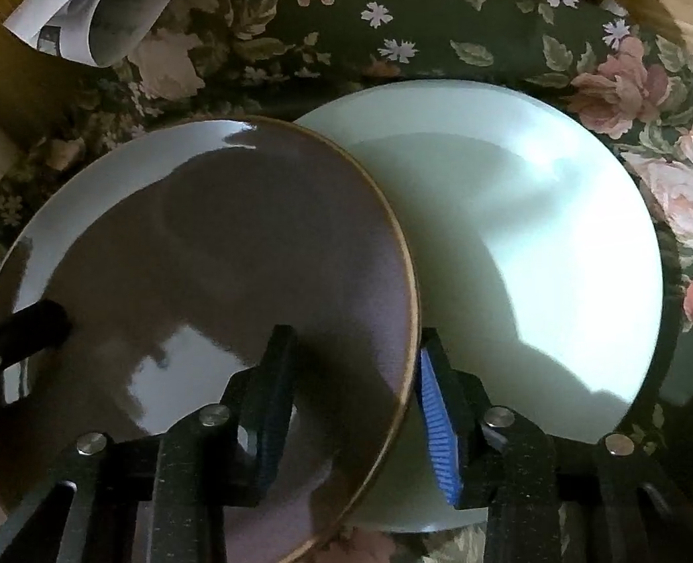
Relative to the camera, the surface at <300, 208> sits at a depth of 0.15 m.
The scene depth at the surface at <462, 534> is 0.11 m.
Seen from the camera, of the surface at <381, 85> and the surface at <544, 314> the further one is the surface at <381, 85>.
The vector from the surface at <381, 85> to the surface at <538, 214> has a length of 0.10 m.
Of the two, the surface at <538, 214> and the surface at <397, 350>, the one nearest the camera is the surface at <397, 350>.
The distance between the lens and the surface at <612, 335> is 0.11 m.
